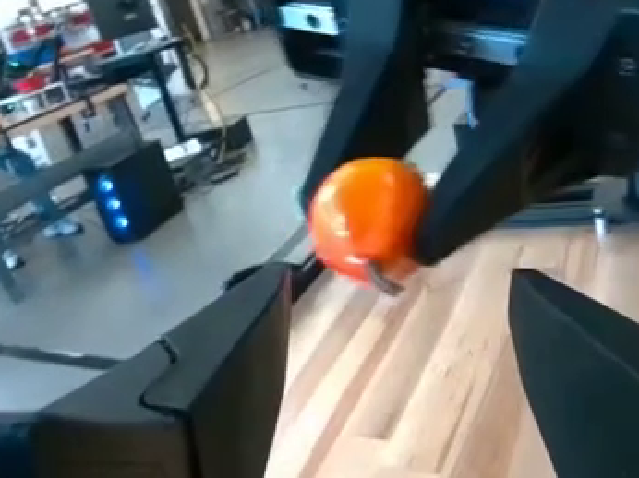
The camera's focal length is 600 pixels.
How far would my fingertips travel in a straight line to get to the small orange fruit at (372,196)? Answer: 29 millimeters
